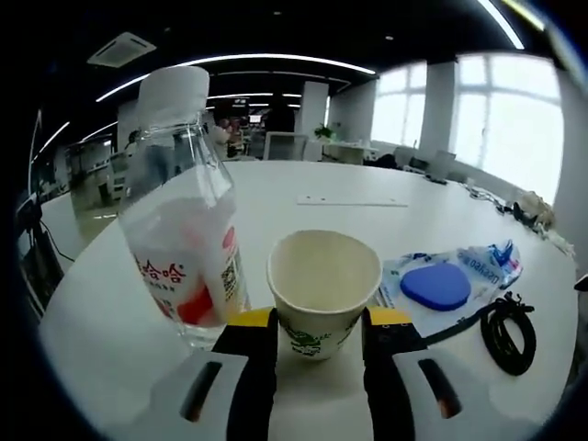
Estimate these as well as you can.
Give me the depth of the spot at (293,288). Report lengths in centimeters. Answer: around 13.0 cm
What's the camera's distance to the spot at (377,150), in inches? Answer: around 122.3 in
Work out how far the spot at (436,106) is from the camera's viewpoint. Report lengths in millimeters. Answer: around 2133 mm
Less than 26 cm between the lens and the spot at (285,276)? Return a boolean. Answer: true
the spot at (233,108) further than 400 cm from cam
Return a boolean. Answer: false
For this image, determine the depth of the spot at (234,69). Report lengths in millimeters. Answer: around 3343 mm
